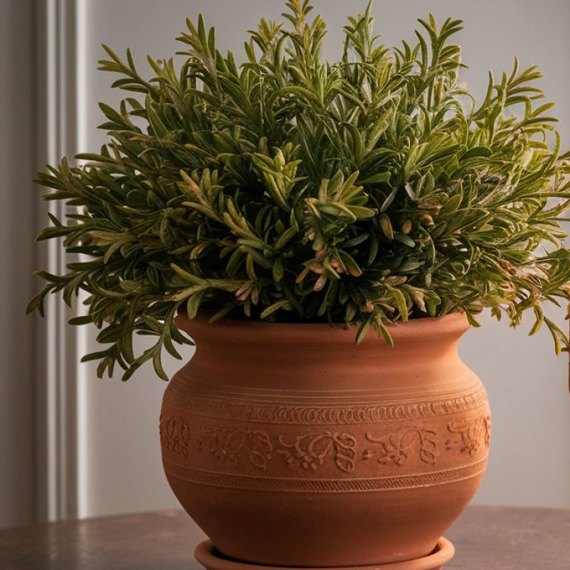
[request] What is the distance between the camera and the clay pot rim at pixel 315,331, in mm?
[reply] 1121 millimeters
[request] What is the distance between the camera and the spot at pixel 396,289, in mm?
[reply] 1096 millimeters
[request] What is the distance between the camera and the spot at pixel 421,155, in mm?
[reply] 1127 millimeters
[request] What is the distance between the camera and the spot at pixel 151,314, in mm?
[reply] 1168 millimeters
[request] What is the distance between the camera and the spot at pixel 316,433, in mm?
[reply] 1117 millimeters
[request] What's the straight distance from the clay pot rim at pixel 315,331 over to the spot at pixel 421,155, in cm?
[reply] 12.4 centimeters
